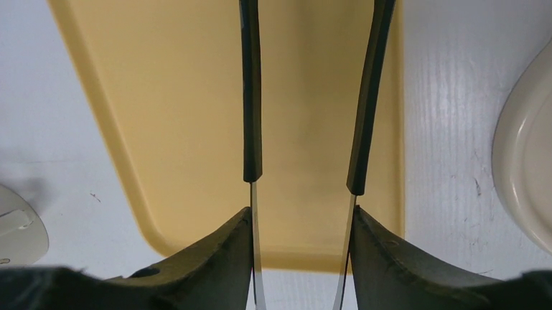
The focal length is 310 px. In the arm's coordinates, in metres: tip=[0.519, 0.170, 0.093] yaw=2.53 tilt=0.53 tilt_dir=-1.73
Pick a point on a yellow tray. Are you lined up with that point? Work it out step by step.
Yellow tray: at (155, 48)
Spot straight below the gripper: (329, 161)
Error right in the image ≈ -0.122 m
Error up in the image ≈ 0.073 m
Image right, in the arm's axes = (cos(yaw), sin(yaw)) = (cos(2.53), sin(2.53)) = (-0.819, 0.574)
Image up, in the arm's axes = (-sin(yaw), cos(yaw)) = (-0.574, -0.819)
Move = error right × image right + error up × image up = -0.122 × (-0.819, 0.574) + 0.073 × (-0.574, -0.819) = (0.058, -0.130) m
New position = tip + move = (0.519, 0.170) + (0.058, -0.130) = (0.577, 0.040) m
Distance to move = √(0.058² + (-0.130)²) = 0.142 m
Lined up (within 0.02 m)? 0.142 ≥ 0.02, so no
